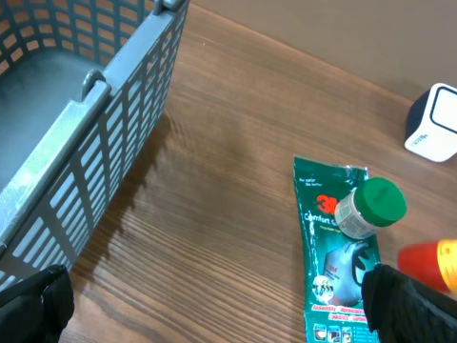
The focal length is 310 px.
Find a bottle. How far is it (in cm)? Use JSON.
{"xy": [371, 209], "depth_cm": 40.9}
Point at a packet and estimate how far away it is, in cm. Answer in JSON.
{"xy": [340, 256], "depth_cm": 44.9}
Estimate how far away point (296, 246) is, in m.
0.459
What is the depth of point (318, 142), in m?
0.569
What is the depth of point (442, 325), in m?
0.066
